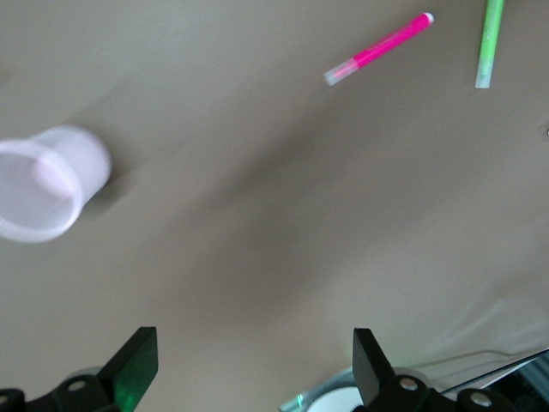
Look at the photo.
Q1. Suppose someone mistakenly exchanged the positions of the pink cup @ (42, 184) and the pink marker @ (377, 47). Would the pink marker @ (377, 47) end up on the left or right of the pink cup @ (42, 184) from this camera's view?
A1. Left.

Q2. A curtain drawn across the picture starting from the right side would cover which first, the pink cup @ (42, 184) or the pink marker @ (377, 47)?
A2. The pink marker.

